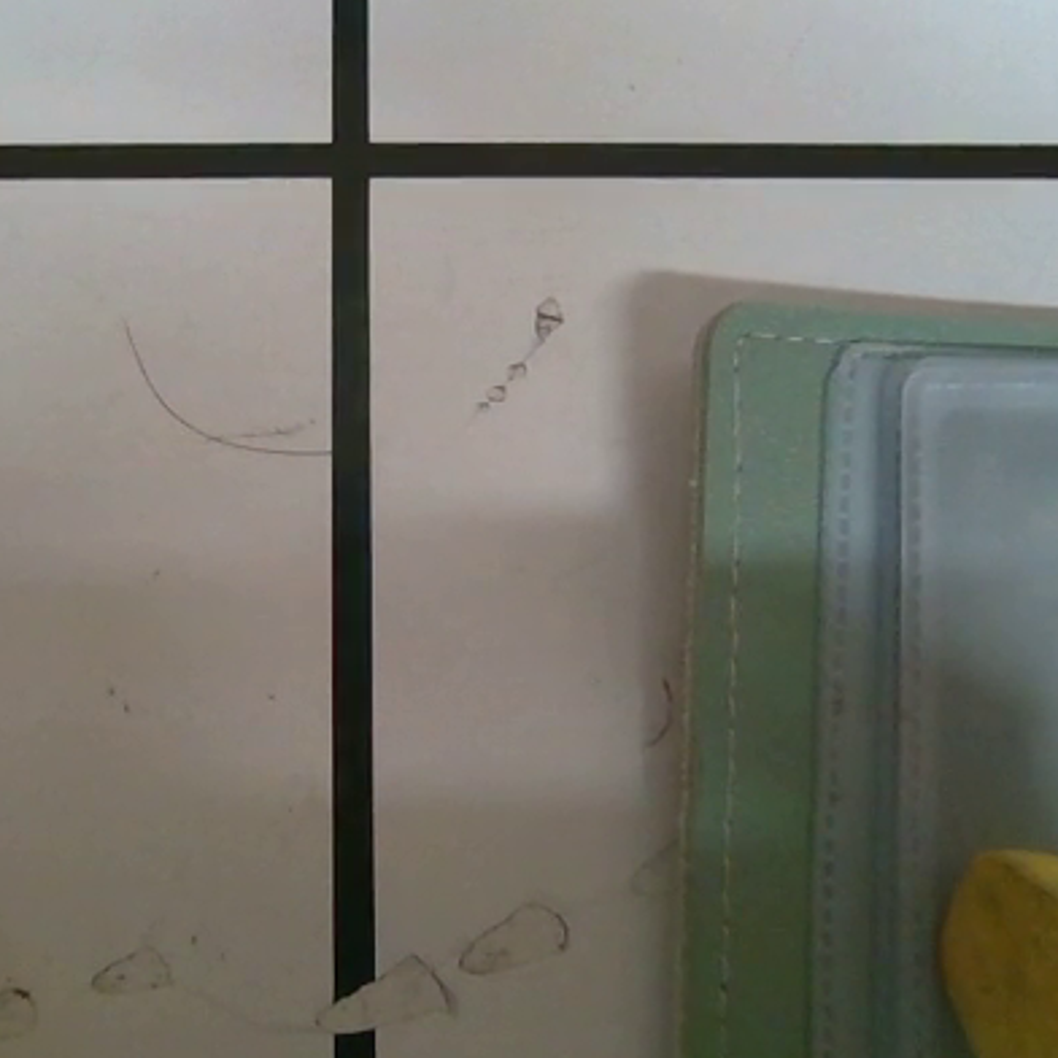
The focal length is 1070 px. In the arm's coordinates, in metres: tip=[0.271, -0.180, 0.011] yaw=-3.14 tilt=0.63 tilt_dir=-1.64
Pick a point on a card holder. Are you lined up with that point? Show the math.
Card holder: at (757, 727)
Spot straight below the gripper: (424, 889)
Error right in the picture ≈ 0.031 m
Error up in the picture ≈ 0.016 m
Picture right, in the arm's axes = (cos(yaw), sin(yaw)) = (cos(-3.14), sin(-3.14)) = (-1.000, -0.002)
Picture up, in the arm's axes = (-sin(yaw), cos(yaw)) = (0.002, -1.000)
Move = error right * picture right + error up * picture up = 0.031 * (-1.000, -0.002) + 0.016 * (0.002, -1.000) = (-0.031, -0.016) m
Goal = tip + move = (0.271, -0.180) + (-0.031, -0.016) = (0.240, -0.196) m
Length of the move = sqrt((-0.031)^2 + (-0.016)^2) = 0.035 m
Lined up (within 0.02 m)? 0.035 >= 0.02, so no
